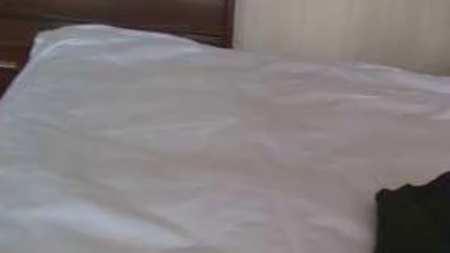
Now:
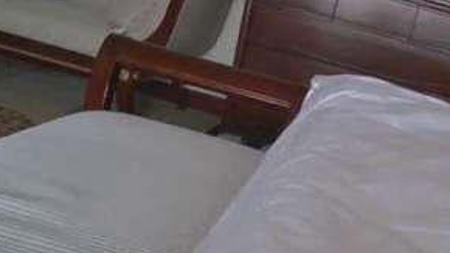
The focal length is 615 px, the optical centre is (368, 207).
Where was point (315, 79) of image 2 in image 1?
[39, 36]
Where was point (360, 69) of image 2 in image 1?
[102, 20]
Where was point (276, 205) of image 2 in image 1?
out of view
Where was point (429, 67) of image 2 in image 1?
[172, 8]
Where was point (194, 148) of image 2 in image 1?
out of view
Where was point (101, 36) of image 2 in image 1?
out of view
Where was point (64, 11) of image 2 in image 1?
out of view
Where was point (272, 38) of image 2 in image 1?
out of view
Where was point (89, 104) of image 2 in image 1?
out of view
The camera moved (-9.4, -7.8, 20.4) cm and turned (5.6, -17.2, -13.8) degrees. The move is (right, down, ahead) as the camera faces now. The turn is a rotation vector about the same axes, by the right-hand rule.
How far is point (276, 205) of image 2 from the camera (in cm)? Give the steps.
In image 1: out of view, so can't triangulate
Depth by eye ≈ 56.0 cm
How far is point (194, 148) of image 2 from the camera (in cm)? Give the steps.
In image 1: out of view, so can't triangulate
Depth by eye ≈ 119.9 cm
